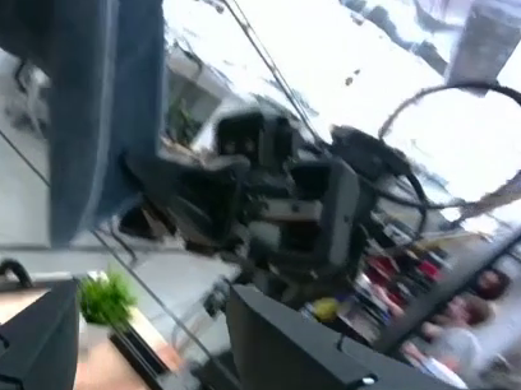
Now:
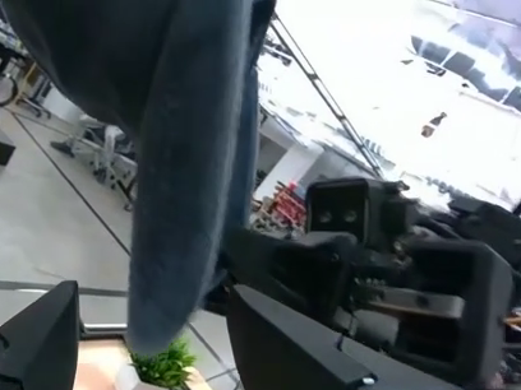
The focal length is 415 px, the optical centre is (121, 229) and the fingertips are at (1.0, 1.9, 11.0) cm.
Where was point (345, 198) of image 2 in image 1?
[245, 129]
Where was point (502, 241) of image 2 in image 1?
[364, 160]
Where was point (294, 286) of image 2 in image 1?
[199, 204]
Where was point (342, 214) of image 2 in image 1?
[244, 143]
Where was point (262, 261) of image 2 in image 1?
[172, 185]
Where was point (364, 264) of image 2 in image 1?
[257, 183]
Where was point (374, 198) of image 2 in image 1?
[268, 128]
